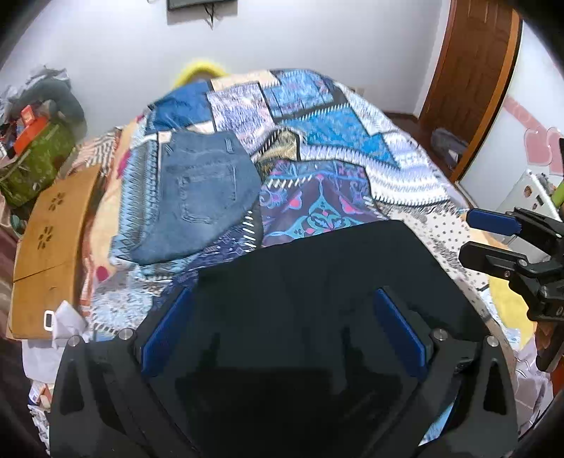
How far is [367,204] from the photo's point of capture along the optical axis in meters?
0.332

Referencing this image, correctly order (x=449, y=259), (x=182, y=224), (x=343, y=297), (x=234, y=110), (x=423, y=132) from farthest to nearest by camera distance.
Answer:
(x=423, y=132), (x=234, y=110), (x=182, y=224), (x=449, y=259), (x=343, y=297)

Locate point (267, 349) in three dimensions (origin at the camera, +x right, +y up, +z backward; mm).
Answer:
(-13, -99, -155)

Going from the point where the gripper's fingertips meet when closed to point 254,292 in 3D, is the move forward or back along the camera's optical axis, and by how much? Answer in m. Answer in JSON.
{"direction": "forward", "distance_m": 0.058}

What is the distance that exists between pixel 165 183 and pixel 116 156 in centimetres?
33.3

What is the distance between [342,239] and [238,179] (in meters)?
0.250

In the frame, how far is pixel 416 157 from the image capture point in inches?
17.73

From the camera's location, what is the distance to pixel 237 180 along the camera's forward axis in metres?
0.396

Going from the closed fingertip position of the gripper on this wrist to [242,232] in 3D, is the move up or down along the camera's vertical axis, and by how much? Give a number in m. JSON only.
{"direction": "up", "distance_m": 0.029}

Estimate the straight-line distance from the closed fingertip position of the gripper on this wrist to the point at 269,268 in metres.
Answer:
0.073

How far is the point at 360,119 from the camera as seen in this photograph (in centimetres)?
51.8

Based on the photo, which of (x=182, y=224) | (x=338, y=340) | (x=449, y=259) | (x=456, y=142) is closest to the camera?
(x=338, y=340)

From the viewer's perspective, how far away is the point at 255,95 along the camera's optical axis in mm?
564

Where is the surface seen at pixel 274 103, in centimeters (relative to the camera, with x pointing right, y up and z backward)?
(-2.7, 36.9, -56.8)

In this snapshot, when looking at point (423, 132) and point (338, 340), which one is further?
point (423, 132)

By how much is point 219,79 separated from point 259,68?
0.784 meters

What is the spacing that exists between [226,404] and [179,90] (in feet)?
2.533

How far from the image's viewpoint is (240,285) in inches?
7.75

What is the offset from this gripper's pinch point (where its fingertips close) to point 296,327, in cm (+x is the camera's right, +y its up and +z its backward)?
(1.1, -4.8, -3.5)

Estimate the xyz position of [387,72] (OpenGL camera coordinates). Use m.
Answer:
(0.928, 1.384, -1.387)

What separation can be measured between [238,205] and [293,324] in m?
0.225

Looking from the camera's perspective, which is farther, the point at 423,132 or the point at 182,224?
the point at 423,132

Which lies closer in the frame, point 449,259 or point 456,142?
point 449,259

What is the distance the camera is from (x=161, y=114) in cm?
49.6

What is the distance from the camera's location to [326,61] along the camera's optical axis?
1230mm

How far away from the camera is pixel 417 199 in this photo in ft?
1.273

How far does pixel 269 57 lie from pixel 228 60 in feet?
0.887
